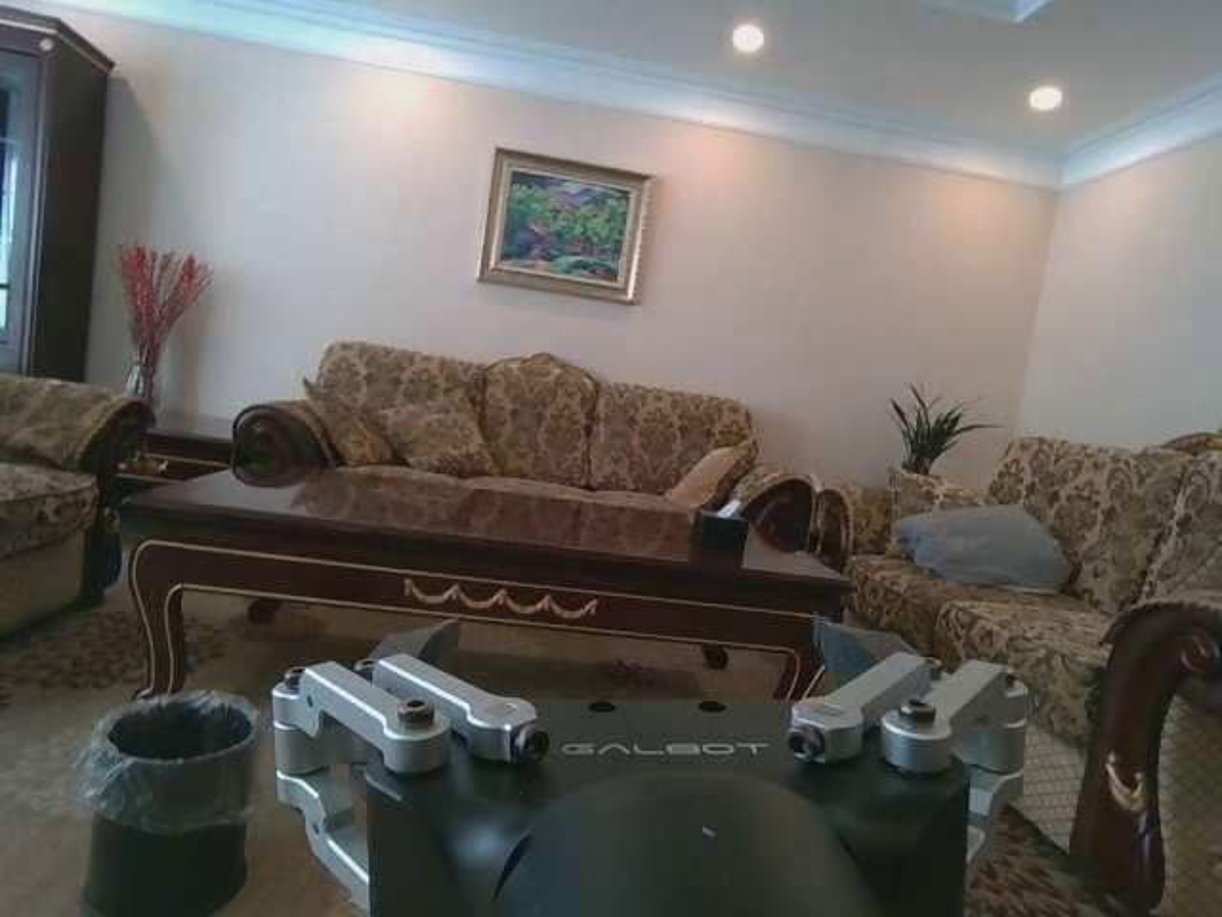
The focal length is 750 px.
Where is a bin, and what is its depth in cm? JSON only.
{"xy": [168, 805], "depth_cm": 106.6}
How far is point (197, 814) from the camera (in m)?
1.09
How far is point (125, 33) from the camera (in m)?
3.42
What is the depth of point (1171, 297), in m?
3.20
